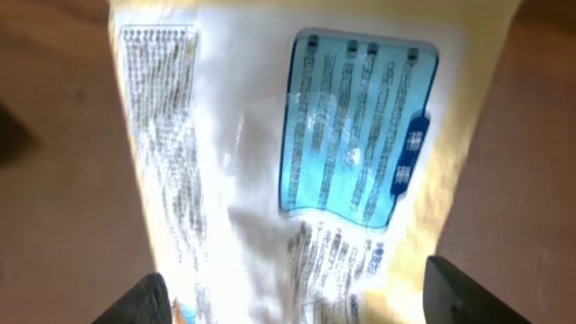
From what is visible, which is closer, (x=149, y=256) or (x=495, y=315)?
(x=495, y=315)

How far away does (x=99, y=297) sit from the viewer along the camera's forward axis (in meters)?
0.232

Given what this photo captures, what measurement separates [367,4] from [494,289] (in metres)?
0.129

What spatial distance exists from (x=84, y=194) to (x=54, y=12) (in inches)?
3.23

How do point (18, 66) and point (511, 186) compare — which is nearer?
point (511, 186)

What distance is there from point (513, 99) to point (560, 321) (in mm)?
93

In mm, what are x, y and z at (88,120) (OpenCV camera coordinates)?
(-85, -18, 187)

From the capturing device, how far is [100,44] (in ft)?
0.560

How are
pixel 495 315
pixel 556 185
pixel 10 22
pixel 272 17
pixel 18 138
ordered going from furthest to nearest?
pixel 18 138 > pixel 10 22 > pixel 556 185 > pixel 272 17 > pixel 495 315

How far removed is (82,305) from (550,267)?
0.222m

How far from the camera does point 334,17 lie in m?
0.105

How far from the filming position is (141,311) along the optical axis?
0.080 meters

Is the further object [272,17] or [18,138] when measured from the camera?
[18,138]

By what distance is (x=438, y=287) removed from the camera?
0.278 ft

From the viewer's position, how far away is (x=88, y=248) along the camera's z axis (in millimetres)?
219

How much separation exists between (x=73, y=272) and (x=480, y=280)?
0.194 meters

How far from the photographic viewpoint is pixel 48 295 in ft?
0.793

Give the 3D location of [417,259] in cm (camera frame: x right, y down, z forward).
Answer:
(4.0, 3.0, 14.0)

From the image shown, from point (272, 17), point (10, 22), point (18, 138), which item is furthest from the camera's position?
point (18, 138)

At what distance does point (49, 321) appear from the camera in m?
0.251

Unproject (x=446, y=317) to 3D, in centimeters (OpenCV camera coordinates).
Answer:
(2.8, 2.8, 8.1)

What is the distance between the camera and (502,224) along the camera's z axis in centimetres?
16.4
